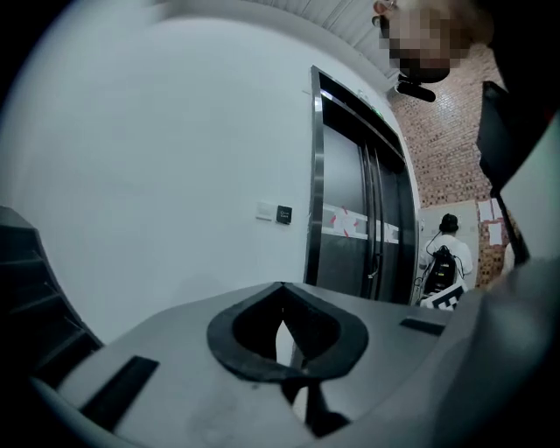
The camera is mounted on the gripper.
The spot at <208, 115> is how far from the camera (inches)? 22.9 in
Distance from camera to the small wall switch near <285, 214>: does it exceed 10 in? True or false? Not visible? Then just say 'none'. True
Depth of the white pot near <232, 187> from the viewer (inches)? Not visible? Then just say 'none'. none
